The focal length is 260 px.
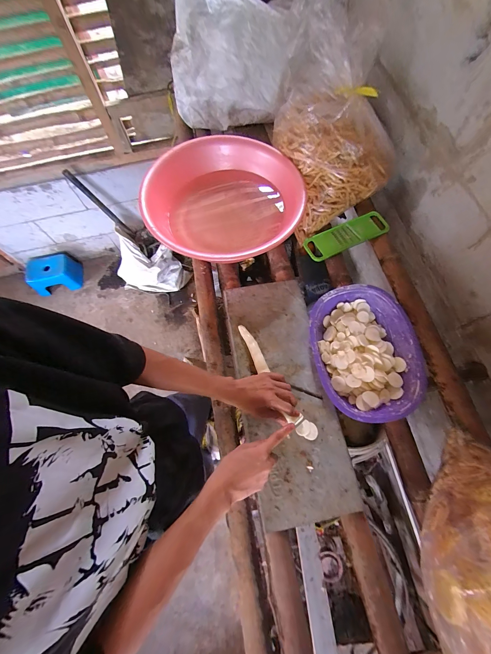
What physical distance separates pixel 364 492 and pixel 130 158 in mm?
1814

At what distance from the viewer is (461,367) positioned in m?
0.691

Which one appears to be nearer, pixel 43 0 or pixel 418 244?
pixel 418 244

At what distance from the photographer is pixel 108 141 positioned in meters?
1.224

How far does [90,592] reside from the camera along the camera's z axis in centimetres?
24.0

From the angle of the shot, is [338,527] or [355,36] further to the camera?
[338,527]

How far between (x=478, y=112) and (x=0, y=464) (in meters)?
0.959

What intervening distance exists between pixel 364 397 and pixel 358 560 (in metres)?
0.304

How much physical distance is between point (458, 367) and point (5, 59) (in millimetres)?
2108

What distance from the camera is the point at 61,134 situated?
1249mm

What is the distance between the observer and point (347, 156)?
2.096ft

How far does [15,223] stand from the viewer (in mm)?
1421

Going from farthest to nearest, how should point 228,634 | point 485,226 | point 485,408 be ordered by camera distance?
point 228,634 > point 485,408 > point 485,226

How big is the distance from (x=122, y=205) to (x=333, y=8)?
1.249 metres

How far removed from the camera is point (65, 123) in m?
1.212

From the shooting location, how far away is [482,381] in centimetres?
65.2

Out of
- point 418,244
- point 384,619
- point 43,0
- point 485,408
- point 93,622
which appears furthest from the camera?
point 43,0

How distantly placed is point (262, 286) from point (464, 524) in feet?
1.922

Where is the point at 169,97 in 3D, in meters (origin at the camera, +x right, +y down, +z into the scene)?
(-0.326, -0.977, 1.108)

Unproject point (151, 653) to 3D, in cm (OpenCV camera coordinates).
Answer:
(-39.4, 137.1, 109.0)

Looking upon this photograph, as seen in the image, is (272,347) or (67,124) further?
(67,124)

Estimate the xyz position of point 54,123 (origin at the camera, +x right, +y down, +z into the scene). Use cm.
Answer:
(-89.6, -95.4, 122.0)

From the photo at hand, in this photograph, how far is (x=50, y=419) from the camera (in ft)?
0.836
